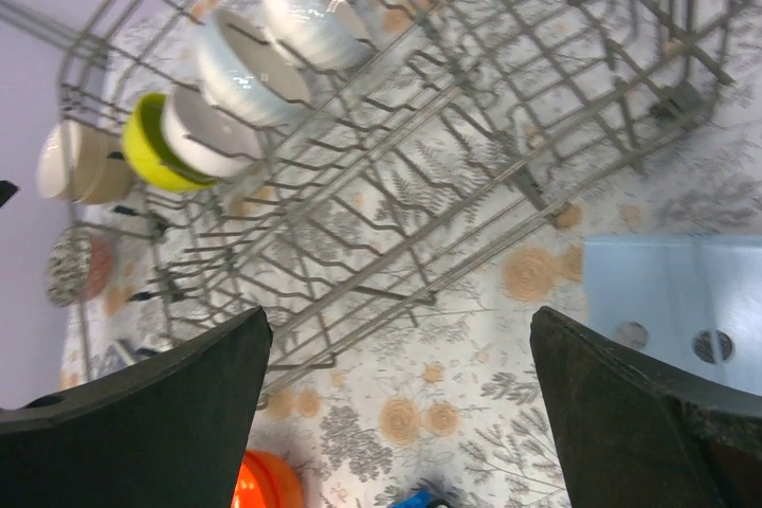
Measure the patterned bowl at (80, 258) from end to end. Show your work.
True span ≈ 10.3 cm
Edge pixels: (79, 229), (79, 297)
Apparent span = 297 - 229 = 68 px
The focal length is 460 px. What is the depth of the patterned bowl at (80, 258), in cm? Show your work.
Distance from the camera = focal length * true span / apparent span = 460 * 10.3 / 68 = 69.7 cm
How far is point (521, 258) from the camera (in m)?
0.38
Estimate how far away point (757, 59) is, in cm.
31.7
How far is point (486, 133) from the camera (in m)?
0.41
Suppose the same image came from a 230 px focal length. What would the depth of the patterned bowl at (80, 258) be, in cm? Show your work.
Distance from the camera = focal length * true span / apparent span = 230 * 10.3 / 68 = 34.8 cm
